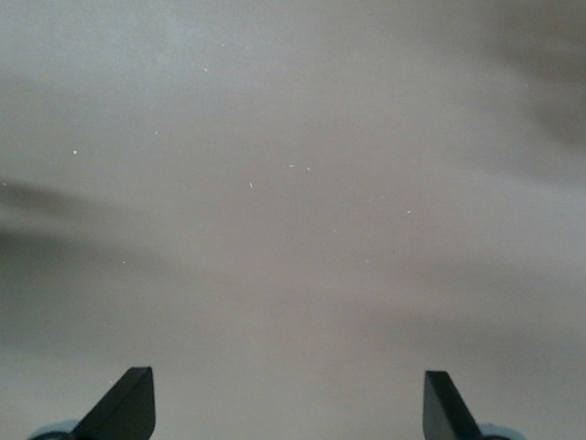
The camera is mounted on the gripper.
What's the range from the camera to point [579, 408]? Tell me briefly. Looks like 572 millimetres.
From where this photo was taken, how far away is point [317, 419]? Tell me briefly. Close to 615 millimetres.
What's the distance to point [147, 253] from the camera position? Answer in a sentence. It's 593 millimetres away.
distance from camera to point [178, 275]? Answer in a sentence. It's 594 millimetres away.
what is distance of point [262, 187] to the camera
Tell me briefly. 560 millimetres.
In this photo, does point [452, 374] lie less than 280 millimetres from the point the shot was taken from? no
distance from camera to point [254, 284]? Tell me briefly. About 586 millimetres.
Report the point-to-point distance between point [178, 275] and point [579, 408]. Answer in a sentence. It comes to 546 millimetres.
